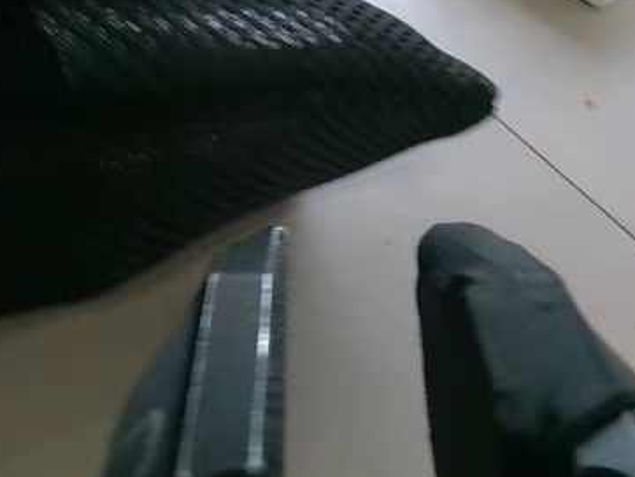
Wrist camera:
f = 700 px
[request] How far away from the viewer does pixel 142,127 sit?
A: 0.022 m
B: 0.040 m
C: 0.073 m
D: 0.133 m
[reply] D: 0.133 m
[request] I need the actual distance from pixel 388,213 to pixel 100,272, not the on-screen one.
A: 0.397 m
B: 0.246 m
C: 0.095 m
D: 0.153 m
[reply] C: 0.095 m
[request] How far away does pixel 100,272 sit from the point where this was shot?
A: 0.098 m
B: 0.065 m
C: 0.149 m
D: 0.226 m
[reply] C: 0.149 m
